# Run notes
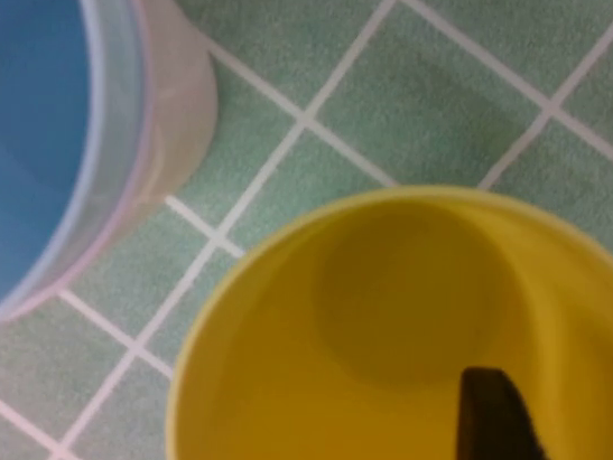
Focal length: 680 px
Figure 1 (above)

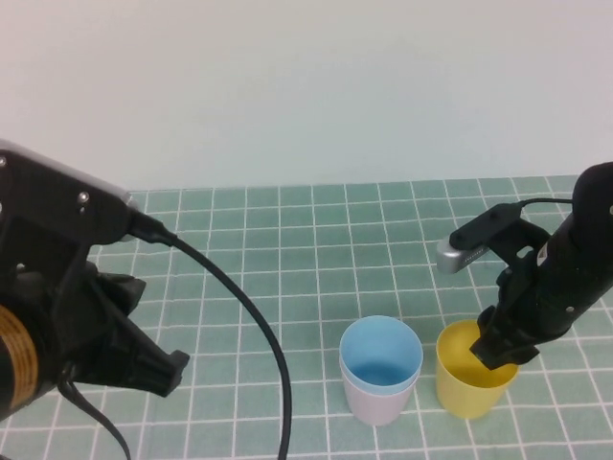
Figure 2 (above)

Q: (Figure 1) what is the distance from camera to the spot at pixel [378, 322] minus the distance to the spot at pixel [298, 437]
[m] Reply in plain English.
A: How much farther the spot at pixel [378, 322] is than the spot at pixel [298, 437] from the camera: 0.034 metres.
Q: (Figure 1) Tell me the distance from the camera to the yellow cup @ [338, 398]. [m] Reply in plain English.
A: The camera sees the yellow cup @ [338, 398] at a depth of 0.176 metres.
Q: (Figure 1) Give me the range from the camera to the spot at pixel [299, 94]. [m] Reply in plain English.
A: From where the picture was taken, the spot at pixel [299, 94] is about 0.187 metres away.
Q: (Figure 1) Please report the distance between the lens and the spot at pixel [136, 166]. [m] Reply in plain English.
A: The depth of the spot at pixel [136, 166] is 0.112 metres.
